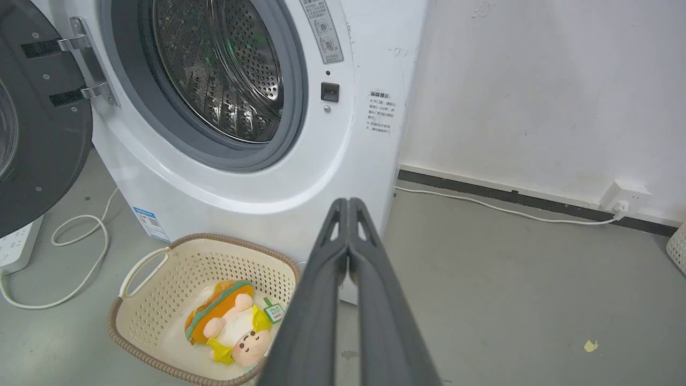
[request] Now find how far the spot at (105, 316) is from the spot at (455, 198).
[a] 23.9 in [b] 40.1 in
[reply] [b]
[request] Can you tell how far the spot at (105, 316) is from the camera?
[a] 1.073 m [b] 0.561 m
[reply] [b]
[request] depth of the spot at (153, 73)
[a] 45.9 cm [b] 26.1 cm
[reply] [a]
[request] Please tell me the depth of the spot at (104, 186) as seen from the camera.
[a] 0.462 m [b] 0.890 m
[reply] [b]
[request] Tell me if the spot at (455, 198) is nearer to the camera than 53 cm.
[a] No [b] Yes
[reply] [a]
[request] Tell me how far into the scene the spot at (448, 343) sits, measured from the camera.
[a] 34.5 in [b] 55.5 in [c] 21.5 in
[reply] [c]
